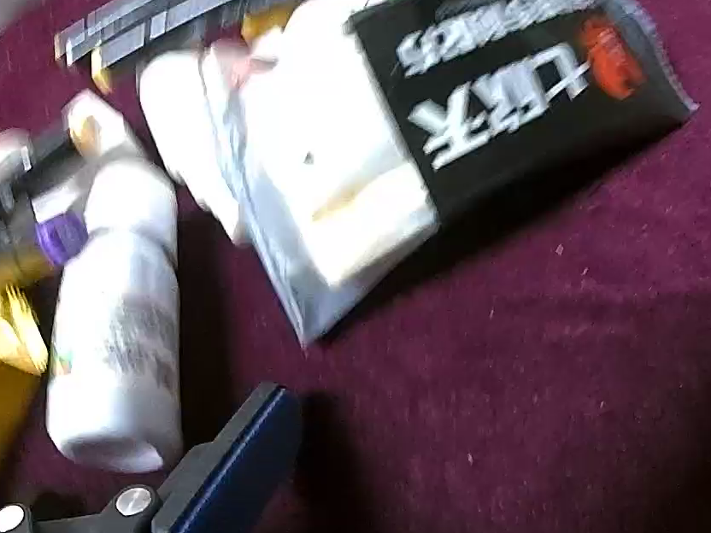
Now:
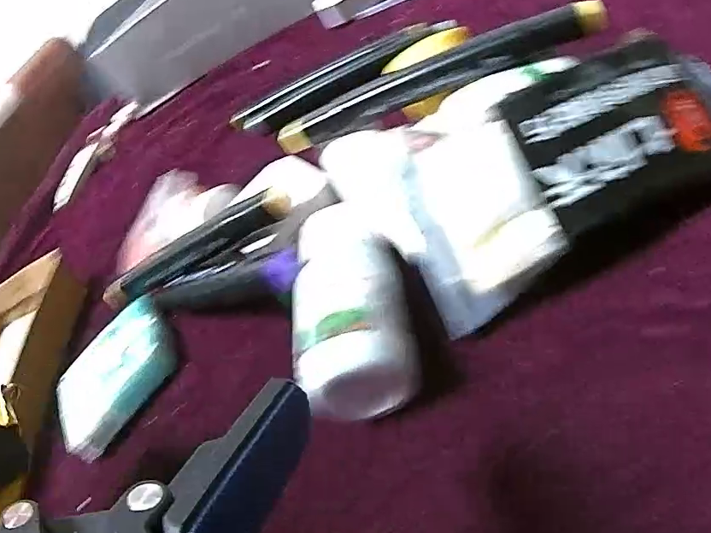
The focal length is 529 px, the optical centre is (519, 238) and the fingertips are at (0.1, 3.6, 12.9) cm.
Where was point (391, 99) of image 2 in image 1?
[227, 16]
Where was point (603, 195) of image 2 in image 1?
[497, 149]
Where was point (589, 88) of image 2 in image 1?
[480, 4]
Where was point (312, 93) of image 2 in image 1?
[135, 11]
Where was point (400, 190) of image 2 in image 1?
[219, 137]
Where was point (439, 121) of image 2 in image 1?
[277, 42]
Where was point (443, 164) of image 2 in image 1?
[278, 100]
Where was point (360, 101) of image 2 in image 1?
[190, 19]
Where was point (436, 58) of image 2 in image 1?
out of view
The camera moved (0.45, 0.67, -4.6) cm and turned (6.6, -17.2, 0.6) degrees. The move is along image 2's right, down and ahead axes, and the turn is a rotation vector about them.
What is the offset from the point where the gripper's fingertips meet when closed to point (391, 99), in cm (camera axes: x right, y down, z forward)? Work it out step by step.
Match in image 1: (227, 16)
Lens distortion: too large to triangulate
Depth ≈ 21.4 cm
Right of the camera ≈ -5.4 cm
Down from the camera ≈ -5.9 cm
Offset = (right, down, depth) - fingertips = (-5.4, -5.9, 21.4) - (0.1, 3.6, 12.9) = (-5.5, -9.5, 8.5) cm
Is that point where the fingertips would close? no
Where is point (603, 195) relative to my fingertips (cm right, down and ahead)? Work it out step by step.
Match in image 1: (497, 149)
Lens distortion: small
Without the rotation = (497, 149) rotated by (-6.6, 17.2, -0.6) degrees = (658, 209)
Shift in x = 658 - 603 = 55 px
Pixels from centre = 658 - 519 = 139 px
Depth = (focal length × move right - pixels from centre × move ahead) / shift = (529 × 0.45 - 139 × (-4.6)) / 55 = (238.05 - (-639.4)) / 55 = 877.45 / 55 = 16.0 cm
Right of the camera = (x - centre x) × depth / focal length = (603 - 519) × 16.0 / 529 = 2.5 cm
Down from the camera = (y - centre y) × depth / focal length = (195 - 238) × 16.0 / 529 = -1.3 cm
Offset = (right, down, depth) - fingertips = (2.5, -1.3, 16.0) - (0.1, 3.6, 12.9) = (2.4, -4.9, 3.1) cm
Is that point where the fingertips would close? no
